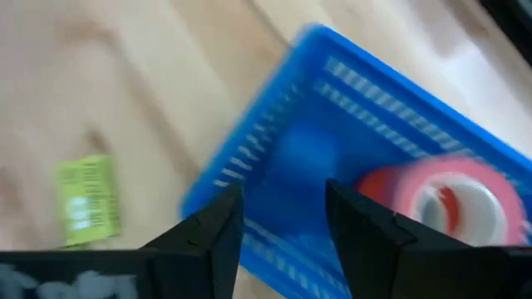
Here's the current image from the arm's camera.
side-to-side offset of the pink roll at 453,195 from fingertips right: 8.9 cm
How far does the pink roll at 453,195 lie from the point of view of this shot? roughly 14.2 cm
